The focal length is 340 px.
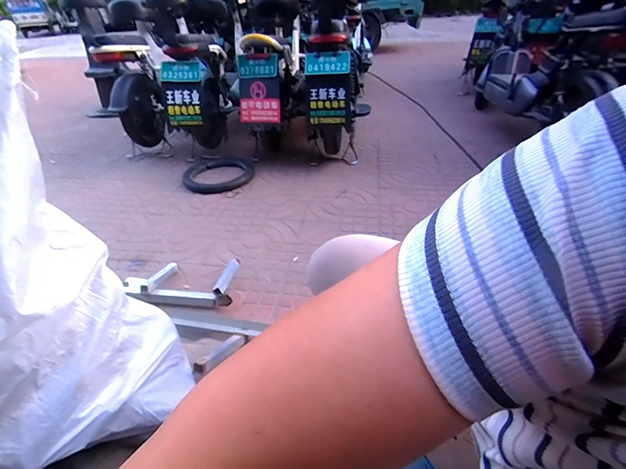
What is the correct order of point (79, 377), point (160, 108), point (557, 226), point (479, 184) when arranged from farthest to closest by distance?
point (160, 108) > point (79, 377) > point (479, 184) > point (557, 226)

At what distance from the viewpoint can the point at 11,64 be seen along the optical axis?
39.7 cm

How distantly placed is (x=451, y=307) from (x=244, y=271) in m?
1.02

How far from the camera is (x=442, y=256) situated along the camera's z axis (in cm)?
13.1

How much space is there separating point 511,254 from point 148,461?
0.548ft

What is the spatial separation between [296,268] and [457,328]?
993mm

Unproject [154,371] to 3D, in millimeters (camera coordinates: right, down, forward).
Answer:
(-295, 255, 624)

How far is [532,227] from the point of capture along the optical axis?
4.51 inches

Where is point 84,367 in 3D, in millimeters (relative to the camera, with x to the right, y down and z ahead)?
(-354, 207, 520)

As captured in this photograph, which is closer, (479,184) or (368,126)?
(479,184)

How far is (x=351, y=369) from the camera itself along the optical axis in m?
0.13

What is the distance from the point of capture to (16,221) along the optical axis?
41.1cm

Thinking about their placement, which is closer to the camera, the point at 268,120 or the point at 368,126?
the point at 268,120

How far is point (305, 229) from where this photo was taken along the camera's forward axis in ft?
4.25

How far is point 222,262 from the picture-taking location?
3.774ft

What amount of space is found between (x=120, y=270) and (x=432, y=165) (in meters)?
1.53

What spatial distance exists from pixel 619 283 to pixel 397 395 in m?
0.08

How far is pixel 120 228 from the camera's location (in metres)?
1.35

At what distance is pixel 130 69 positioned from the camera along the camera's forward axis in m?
1.83

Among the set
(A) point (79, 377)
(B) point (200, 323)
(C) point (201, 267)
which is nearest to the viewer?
(A) point (79, 377)

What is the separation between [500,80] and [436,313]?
242.9cm

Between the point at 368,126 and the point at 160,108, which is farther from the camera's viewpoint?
the point at 368,126

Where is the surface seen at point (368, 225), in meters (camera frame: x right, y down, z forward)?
(0.217, -0.036, 1.302)
